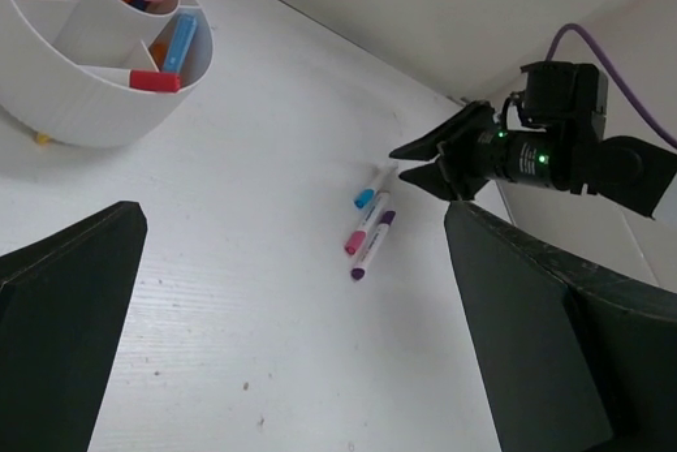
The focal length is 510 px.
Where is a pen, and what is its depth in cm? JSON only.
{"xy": [366, 255], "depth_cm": 52.5}
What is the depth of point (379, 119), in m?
0.711
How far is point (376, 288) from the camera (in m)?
0.522
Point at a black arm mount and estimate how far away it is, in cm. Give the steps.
Location: (565, 154)
Edge pixels: (536, 186), (546, 61)
Size in the image = √((546 - 536)² + (186 - 61)²) = 125 px
Actual size ≈ 11.8 cm
Distance from the camera = focal length × actual size / size in the image = 510 × 11.8 / 125 = 48.1 cm
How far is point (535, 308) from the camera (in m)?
0.092
